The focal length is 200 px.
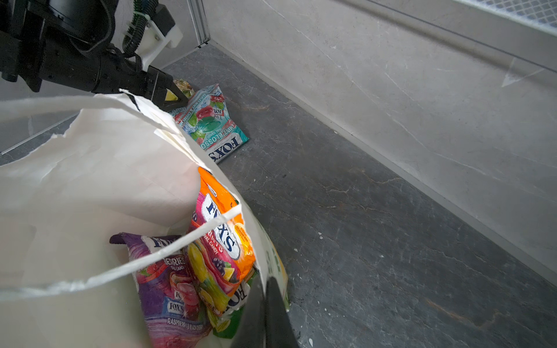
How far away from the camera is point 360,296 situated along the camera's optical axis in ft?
1.02

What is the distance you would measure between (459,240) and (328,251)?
233mm

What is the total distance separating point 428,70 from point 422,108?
57 mm

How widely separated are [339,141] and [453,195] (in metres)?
0.23

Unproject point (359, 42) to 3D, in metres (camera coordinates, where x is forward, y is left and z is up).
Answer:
(0.344, -0.160, 0.217)

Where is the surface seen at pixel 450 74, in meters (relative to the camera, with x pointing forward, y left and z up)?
(0.280, -0.262, 0.133)

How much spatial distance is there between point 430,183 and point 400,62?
23.3 cm

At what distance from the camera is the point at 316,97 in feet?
1.61

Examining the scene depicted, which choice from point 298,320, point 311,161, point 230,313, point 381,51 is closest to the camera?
point 230,313

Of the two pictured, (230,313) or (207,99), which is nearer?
(230,313)

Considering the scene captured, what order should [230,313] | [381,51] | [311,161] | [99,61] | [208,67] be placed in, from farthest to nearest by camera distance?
[208,67], [311,161], [381,51], [99,61], [230,313]

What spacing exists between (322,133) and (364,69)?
0.14 metres

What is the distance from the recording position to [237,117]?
49.3 cm

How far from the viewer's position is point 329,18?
0.36 m

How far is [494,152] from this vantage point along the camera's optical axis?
11.62 inches

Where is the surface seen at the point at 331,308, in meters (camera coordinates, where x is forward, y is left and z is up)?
(0.304, -0.098, -0.195)

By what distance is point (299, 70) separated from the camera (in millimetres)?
480

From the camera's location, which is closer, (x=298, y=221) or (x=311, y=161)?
(x=298, y=221)

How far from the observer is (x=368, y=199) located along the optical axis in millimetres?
384

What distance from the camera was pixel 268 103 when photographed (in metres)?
0.51

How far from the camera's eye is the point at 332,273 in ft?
1.07

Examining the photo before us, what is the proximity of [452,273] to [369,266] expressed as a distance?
5.28 inches

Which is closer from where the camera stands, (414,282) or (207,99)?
(414,282)
